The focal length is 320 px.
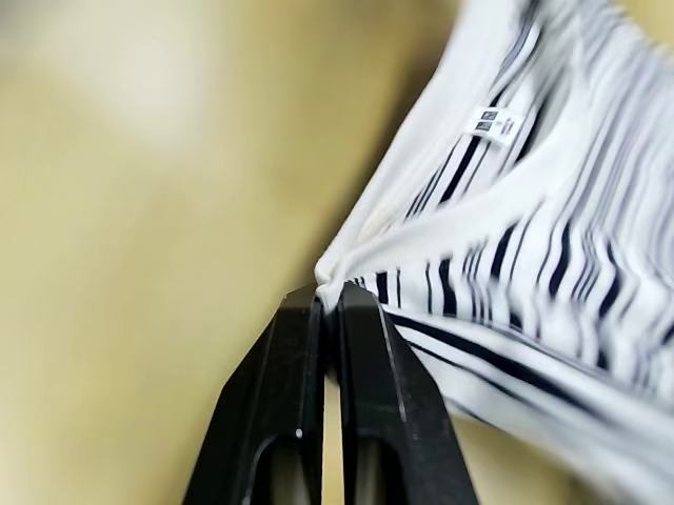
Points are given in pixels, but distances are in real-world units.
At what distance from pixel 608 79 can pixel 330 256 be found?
213mm

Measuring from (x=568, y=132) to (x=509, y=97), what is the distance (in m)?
0.036

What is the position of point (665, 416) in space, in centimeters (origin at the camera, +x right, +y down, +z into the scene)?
(13.7, 6.1, 13.0)

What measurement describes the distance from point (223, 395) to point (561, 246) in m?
0.174

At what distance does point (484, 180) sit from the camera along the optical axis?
154 mm

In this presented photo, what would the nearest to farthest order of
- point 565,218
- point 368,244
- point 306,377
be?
point 306,377 → point 368,244 → point 565,218

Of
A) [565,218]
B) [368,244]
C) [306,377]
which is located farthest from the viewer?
[565,218]

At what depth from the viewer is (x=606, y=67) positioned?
7.51 inches

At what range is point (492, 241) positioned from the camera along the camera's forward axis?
0.500ft

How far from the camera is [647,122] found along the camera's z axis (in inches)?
7.35

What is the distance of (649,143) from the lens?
7.25 inches

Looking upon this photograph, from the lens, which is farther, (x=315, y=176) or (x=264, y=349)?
(x=315, y=176)

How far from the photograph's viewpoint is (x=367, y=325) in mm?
72

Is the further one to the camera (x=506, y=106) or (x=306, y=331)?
(x=506, y=106)

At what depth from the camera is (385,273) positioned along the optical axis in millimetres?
126

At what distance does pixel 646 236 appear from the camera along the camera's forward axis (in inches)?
6.91

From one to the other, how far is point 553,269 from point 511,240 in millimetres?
28

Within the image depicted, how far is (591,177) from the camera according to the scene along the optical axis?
176 millimetres

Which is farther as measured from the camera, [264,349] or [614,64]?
[614,64]

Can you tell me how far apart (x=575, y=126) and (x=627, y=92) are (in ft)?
0.189

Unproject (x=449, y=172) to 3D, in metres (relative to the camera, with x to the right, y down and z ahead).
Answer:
(0.053, -0.047, 0.152)

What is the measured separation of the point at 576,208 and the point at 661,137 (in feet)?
0.268

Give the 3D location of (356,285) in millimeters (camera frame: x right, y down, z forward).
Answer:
(6, 4, 91)
